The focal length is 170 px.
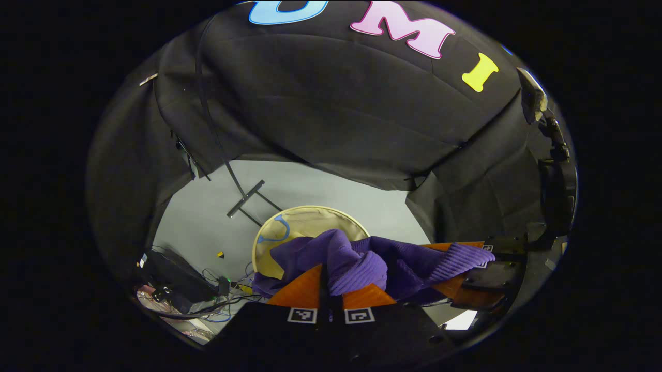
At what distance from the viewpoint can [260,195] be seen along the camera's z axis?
0.86 metres

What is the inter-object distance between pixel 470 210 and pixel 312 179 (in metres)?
1.00

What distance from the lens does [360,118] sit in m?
0.70

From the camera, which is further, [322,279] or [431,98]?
[431,98]

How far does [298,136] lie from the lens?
816 mm

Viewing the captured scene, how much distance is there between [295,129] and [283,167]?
0.31m

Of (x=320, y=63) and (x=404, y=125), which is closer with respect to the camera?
(x=320, y=63)

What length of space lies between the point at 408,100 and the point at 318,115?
0.42m

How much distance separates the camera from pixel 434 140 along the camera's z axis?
75.8 centimetres

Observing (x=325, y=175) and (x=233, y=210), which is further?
(x=325, y=175)

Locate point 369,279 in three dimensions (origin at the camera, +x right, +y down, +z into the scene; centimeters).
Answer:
(2.7, 7.3, 9.9)

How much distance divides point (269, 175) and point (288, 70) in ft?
2.20

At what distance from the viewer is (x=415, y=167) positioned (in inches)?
38.73

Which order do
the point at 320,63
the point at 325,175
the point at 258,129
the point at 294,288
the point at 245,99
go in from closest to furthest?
the point at 294,288 < the point at 320,63 < the point at 245,99 < the point at 258,129 < the point at 325,175

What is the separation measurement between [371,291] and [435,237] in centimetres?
116.7

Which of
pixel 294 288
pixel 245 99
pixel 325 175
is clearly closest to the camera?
pixel 294 288

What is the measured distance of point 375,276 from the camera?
102 millimetres

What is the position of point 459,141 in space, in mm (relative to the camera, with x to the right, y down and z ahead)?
(752, -316, 721)

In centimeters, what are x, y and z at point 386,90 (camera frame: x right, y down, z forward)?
(23.1, -46.7, 55.4)

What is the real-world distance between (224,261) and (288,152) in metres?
0.79

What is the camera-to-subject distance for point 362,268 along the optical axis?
0.338 feet

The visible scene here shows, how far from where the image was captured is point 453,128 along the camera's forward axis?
0.65 m

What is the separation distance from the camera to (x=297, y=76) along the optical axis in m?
0.50
